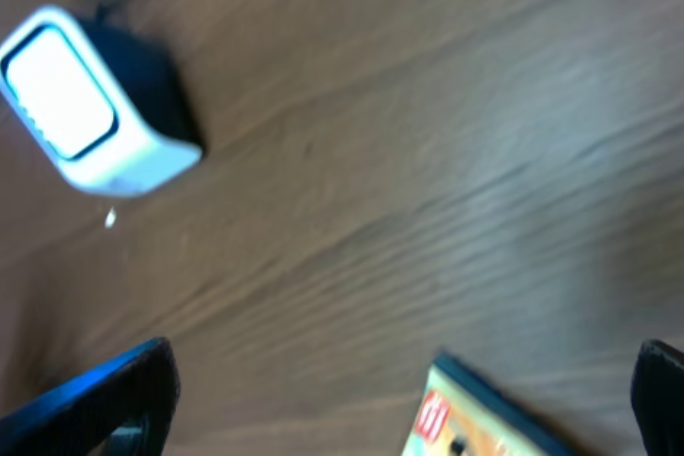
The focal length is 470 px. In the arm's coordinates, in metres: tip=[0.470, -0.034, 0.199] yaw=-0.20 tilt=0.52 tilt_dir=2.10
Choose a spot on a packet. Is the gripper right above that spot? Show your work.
Packet: pixel (471, 426)
Where the gripper would land: (525, 235)
Gap right in the picture ≈ -0.029 m
Gap up in the picture ≈ -0.122 m
Picture right, in the arm's axes = (cos(yaw), sin(yaw)) = (cos(-0.20), sin(-0.20)) = (0.980, -0.199)
Picture up, in the arm's axes = (-sin(yaw), cos(yaw)) = (0.199, 0.980)
Move = gap right × picture right + gap up × picture up = -0.029 × (0.980, -0.199) + (-0.122) × (0.199, 0.980) = (-0.053, -0.114) m
Target = tip + move = (0.470, -0.034) + (-0.053, -0.114) = (0.417, -0.148) m
Length of the move = √((-0.053)² + (-0.114)²) = 0.126 m
Lined up (within 0.02 m)? 0.126 ≥ 0.02, so no
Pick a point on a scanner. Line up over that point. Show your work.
Scanner: pixel (82, 106)
Where the gripper would land: (525, 235)
Gap right in the picture ≈ -0.296 m
Gap up in the picture ≈ 0.082 m
Picture right, in the arm's axes = (cos(yaw), sin(yaw)) = (cos(-0.20), sin(-0.20)) = (0.980, -0.199)
Picture up, in the arm's axes = (-sin(yaw), cos(yaw)) = (0.199, 0.980)
Move = gap right × picture right + gap up × picture up = -0.296 × (0.980, -0.199) + 0.082 × (0.199, 0.980) = (-0.274, 0.139) m
Target = tip + move = (0.470, -0.034) + (-0.274, 0.139) = (0.196, 0.105) m
Length of the move = √((-0.274)² + 0.139²) = 0.307 m
Already lined up (within 0.02 m)? 0.307 ≥ 0.02, so no
